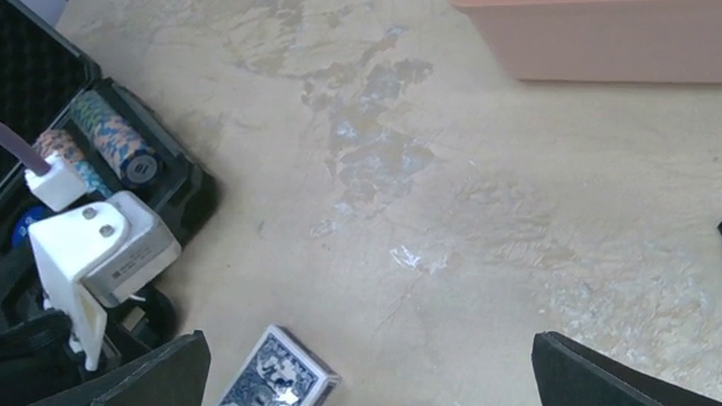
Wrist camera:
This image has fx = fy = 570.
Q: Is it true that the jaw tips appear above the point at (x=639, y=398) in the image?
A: Yes
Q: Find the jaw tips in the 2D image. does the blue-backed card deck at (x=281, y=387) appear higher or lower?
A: Lower
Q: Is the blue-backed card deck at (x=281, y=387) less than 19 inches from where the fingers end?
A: Yes
